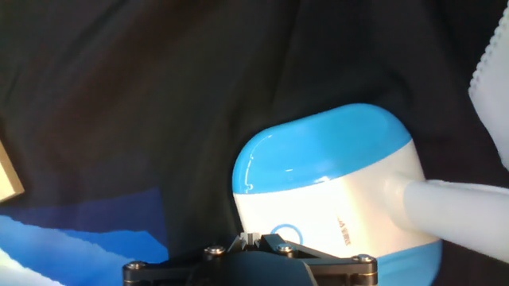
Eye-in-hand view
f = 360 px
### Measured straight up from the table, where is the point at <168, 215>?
It's 0.0 cm up.

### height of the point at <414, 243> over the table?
Its height is 2.5 cm.

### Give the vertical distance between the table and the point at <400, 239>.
Its height is 2.7 cm.

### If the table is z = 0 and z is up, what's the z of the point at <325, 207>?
It's 2.7 cm up.

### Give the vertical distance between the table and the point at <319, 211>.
Its height is 2.7 cm.

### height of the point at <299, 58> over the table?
Its height is 0.0 cm.

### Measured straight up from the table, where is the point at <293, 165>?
Its height is 2.0 cm.

